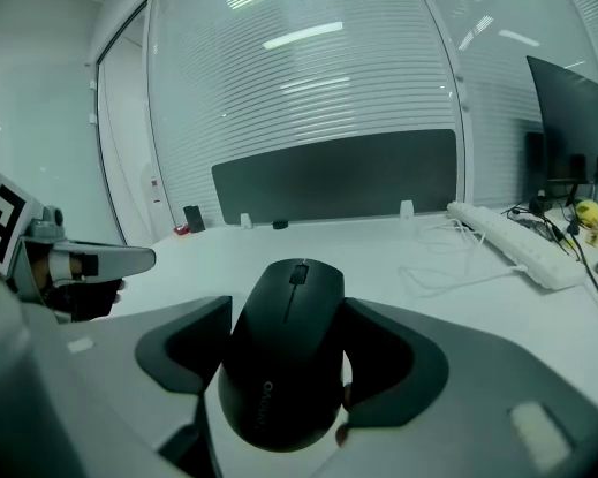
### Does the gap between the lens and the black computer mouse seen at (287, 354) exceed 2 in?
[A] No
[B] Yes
B

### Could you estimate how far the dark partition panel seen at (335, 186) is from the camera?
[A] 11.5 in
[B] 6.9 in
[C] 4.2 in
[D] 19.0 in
D

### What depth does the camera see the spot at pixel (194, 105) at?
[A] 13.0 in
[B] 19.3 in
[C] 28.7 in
B

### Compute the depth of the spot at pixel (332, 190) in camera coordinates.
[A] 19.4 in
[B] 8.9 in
A

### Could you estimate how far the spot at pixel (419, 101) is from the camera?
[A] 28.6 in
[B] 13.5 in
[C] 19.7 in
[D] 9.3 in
B

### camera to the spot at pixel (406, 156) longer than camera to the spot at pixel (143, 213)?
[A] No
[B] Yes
A

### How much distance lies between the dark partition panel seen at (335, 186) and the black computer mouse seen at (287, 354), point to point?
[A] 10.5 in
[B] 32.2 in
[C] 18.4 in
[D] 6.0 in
C

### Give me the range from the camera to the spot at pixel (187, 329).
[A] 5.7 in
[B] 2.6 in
B

